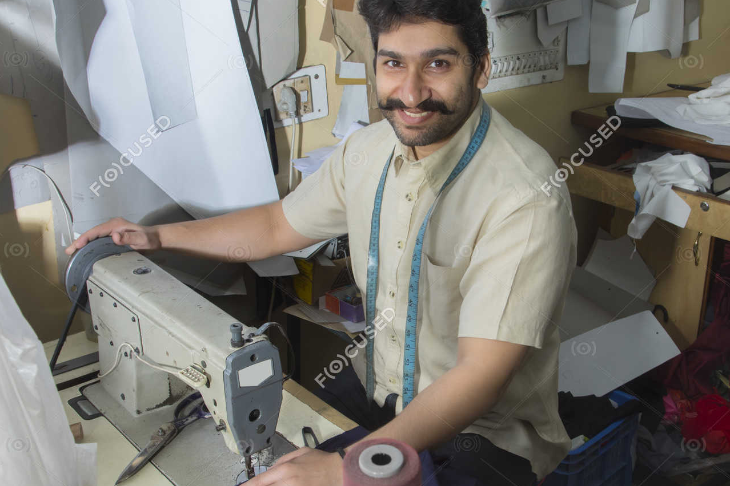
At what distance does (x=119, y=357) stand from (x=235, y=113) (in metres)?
0.70

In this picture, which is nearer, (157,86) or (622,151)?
(157,86)

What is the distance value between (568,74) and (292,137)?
1178 millimetres

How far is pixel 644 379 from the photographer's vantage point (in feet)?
8.57

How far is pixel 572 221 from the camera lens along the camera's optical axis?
1497 millimetres

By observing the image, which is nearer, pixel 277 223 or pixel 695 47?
pixel 277 223

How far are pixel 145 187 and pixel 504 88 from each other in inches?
49.8

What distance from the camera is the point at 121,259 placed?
1.51 m

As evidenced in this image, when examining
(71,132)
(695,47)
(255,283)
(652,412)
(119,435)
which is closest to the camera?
(119,435)

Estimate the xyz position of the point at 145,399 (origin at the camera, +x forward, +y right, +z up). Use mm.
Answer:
(1429, -415, -298)

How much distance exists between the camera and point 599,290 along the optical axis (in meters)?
2.81

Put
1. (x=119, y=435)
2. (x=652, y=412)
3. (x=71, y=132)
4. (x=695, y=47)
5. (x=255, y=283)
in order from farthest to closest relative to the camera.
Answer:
(x=695, y=47), (x=652, y=412), (x=255, y=283), (x=71, y=132), (x=119, y=435)

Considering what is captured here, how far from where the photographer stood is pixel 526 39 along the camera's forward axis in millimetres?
2475

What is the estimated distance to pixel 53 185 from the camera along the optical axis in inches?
67.5

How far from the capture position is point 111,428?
4.65 ft

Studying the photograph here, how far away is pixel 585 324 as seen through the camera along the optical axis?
8.91 ft

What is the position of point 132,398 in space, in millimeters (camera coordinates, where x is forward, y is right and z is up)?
(1430, -441, -296)

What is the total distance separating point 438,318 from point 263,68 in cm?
83

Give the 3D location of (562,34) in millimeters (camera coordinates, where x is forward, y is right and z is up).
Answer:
(2589, 700, 740)

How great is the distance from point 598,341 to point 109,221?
1670mm

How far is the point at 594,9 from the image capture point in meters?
2.59

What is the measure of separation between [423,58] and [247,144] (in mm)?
594

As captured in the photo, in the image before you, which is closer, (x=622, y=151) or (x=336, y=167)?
(x=336, y=167)
